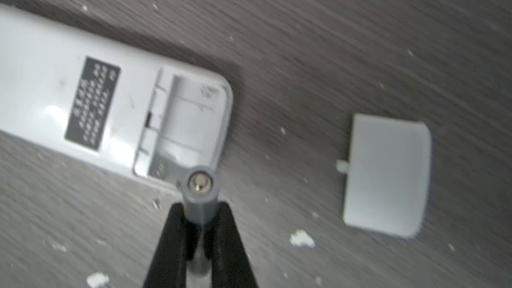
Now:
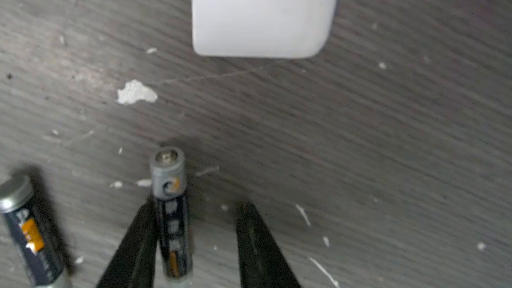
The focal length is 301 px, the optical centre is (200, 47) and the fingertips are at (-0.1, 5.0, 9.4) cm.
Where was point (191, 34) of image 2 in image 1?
[342, 212]
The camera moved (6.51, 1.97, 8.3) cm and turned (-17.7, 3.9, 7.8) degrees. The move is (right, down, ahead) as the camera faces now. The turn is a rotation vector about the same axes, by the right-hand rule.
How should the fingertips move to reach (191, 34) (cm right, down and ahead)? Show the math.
Match in image 1: (342, 212)
Lens distortion: small
With the camera's turn undone = (342, 212) rotated by (17.7, -3.9, -7.8) degrees = (318, 87)
Shift in x = 318 - 191 = 127 px
Pixels from centre = 318 - 200 = 118 px
Depth = (focal length * move right - pixels from centre * move ahead) / shift = (301 * 6.51 - 118 * 8.3) / 127 = (1959.51 - 979.4) / 127 = 980.11 / 127 = 7.7 cm
Right of the camera = (x - centre x) * depth / focal length = (191 - 200) * 7.7 / 301 = -0.2 cm
Down from the camera = (y - centre y) * depth / focal length = (34 - 47) * 7.7 / 301 = -0.3 cm
From the fingertips = (right, down, depth) - fingertips = (-0.2, -0.3, 7.7) - (-0.1, 5.0, 9.4) = (-0.1, -5.3, -1.7) cm
Between the fingers? no
